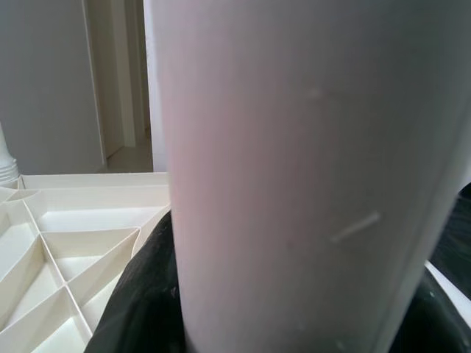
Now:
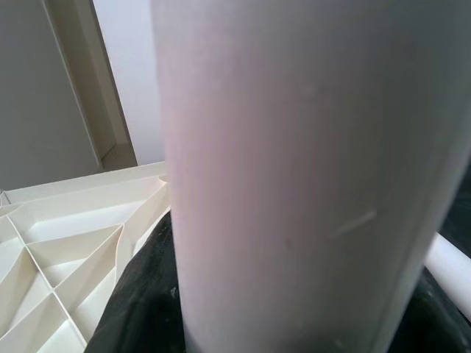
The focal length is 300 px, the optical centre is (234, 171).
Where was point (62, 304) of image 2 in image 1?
[74, 300]
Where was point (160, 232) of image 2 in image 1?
on the gripper
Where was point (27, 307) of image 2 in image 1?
[35, 297]
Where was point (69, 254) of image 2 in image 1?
[82, 249]
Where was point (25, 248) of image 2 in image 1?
[39, 235]
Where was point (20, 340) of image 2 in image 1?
[27, 331]
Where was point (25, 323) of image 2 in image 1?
[34, 313]
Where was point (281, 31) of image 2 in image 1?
out of view
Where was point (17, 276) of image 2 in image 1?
[28, 263]
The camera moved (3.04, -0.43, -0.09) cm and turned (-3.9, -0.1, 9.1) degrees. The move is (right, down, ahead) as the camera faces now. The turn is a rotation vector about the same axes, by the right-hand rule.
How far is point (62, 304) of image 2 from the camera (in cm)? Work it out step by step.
Same point in image 1: (74, 300)
Lens distortion: small
Corrected for the turn = (74, 300) rotated by (3.9, 0.1, -9.1) degrees = (99, 299)
Shift in x = 99 − 62 = 37 px
Pixels from centre = 99 − 234 = -135 px
Depth = (focal length × move right − pixels from centre × move ahead) / shift = (300 × 3.04 − (-135) × (-0.09)) / 37 = (912 − 12.15) / 37 = 899.85 / 37 = 24.3 cm
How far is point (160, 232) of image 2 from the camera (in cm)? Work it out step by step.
Same point in image 1: it moves with the camera, so can't triangulate
Estimated depth ≈ 7.0 cm
